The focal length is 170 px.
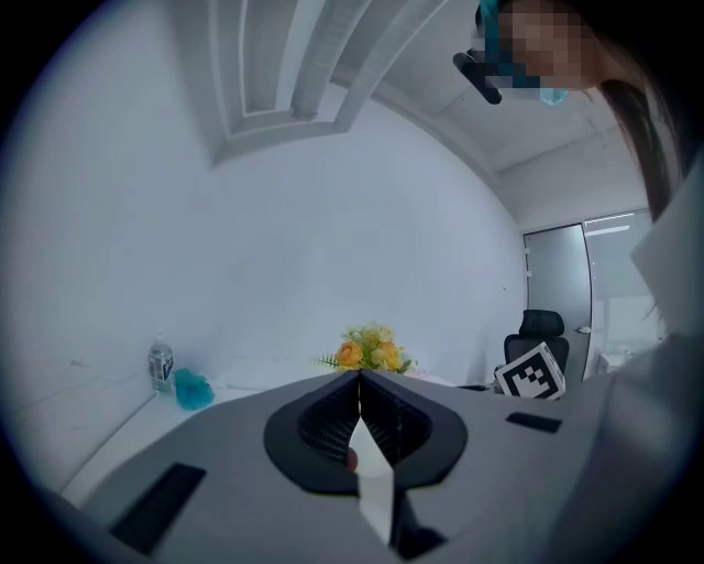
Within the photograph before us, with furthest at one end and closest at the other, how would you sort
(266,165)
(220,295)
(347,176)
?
1. (347,176)
2. (266,165)
3. (220,295)

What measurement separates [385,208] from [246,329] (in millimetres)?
787

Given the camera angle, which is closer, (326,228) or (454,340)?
(326,228)

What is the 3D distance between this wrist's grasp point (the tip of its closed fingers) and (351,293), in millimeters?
557

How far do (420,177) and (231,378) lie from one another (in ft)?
4.549

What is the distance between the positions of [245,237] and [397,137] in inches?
43.13

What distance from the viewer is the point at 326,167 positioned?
0.651 meters

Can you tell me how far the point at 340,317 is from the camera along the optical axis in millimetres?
642

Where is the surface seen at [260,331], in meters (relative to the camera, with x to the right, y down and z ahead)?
(-0.322, 0.165, 0.519)

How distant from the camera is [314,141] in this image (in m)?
0.632

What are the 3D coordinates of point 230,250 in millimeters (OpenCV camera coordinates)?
(-425, -114, 493)

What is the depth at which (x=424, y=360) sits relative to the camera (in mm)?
816

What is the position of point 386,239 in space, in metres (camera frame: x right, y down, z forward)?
(0.155, -0.205, 0.754)

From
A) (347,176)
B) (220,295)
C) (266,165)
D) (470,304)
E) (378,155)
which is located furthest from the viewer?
(470,304)

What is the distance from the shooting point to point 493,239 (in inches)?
50.97

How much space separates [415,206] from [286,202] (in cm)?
67.6

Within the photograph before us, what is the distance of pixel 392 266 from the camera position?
2.484 feet

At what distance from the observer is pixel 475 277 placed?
108.2 cm

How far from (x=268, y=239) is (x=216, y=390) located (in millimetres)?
558

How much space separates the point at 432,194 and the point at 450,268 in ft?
1.602

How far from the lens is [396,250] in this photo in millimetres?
774

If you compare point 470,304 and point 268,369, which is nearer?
point 268,369

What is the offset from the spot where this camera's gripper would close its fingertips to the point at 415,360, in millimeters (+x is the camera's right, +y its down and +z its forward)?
(313, 349, 679)

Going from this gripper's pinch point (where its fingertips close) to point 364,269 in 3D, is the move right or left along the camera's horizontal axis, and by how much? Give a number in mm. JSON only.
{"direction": "right", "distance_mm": 39}

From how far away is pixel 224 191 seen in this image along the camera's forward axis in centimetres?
48.3

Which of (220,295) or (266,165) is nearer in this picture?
(220,295)

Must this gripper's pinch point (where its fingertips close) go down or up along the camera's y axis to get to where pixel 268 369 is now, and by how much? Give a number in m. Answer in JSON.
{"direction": "down", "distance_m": 0.255}
